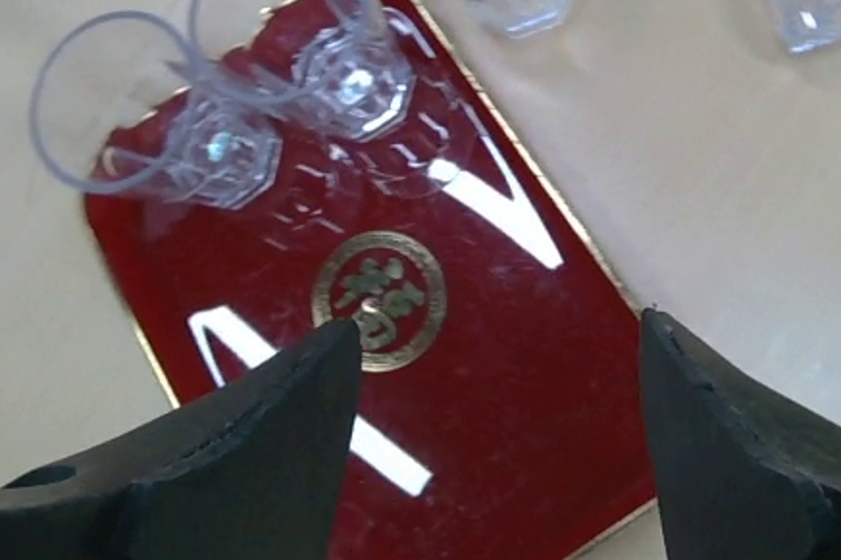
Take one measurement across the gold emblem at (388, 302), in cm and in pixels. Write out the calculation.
True size ≈ 5.4 cm
Endpoints: (334, 252), (432, 342)
Apparent size = √((432 - 334)² + (342 - 252)²) = 133 px
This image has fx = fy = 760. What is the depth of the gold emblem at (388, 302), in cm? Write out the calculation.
Distance = focal length · true size / apparent size = 760 · 5.4 / 133 = 30.9 cm
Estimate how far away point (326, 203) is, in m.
0.310
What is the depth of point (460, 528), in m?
0.277
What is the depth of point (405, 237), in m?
0.301
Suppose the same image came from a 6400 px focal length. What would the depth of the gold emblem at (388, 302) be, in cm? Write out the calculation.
Distance = focal length · true size / apparent size = 6400 · 5.4 / 133 = 259.8 cm
